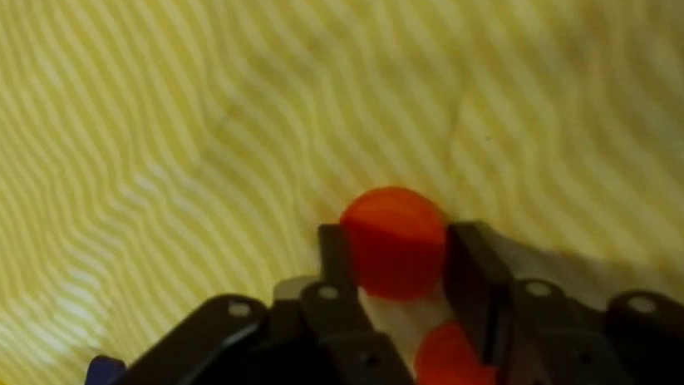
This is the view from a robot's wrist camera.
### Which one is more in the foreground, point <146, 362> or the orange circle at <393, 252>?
Pretty sure it's point <146, 362>.

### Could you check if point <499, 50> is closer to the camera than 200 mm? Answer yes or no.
yes

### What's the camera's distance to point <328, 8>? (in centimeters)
I'd say 16.4 cm.

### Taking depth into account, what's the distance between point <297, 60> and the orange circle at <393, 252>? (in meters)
I'd say 0.060 m.

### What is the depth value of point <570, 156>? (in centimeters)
Approximately 14.7 cm.

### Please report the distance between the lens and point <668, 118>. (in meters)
It's about 0.135 m away.

